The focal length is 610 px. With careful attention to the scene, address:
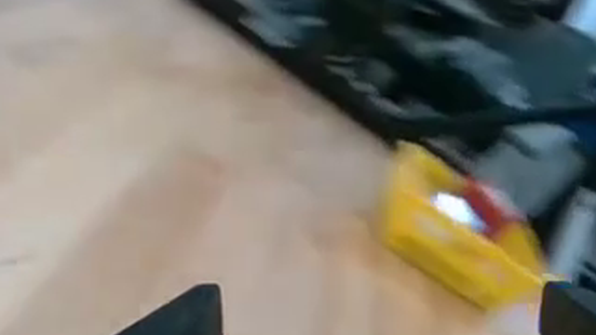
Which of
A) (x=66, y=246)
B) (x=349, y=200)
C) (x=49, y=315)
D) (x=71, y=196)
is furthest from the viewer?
(x=349, y=200)

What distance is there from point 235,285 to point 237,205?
3.17 inches

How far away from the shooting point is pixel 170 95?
0.483 meters

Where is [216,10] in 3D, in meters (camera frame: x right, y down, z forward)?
(-0.091, -0.178, 0.701)

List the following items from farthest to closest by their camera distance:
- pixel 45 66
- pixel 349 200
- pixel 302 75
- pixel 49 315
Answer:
pixel 302 75 > pixel 349 200 > pixel 45 66 > pixel 49 315

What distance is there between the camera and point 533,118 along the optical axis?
28.09 inches

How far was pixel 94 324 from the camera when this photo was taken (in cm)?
26.7

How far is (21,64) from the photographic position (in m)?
0.392

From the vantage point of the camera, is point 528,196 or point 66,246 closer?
point 66,246

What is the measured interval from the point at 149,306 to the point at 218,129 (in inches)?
8.47

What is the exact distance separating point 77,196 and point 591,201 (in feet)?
2.017

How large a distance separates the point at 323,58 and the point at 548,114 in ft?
0.905

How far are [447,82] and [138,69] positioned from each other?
2.022 ft

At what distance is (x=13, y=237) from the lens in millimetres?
279

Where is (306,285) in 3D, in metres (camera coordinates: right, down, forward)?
(0.006, 0.077, 0.391)

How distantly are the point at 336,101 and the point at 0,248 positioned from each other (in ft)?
1.627

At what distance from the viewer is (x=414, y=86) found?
1.021 m

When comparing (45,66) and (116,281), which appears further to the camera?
(45,66)

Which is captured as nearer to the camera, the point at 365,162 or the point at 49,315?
the point at 49,315

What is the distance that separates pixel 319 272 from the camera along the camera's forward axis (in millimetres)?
412

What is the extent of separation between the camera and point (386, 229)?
0.510m

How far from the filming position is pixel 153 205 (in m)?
0.359

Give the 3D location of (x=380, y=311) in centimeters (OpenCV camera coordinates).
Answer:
(5.9, 10.2, 42.0)
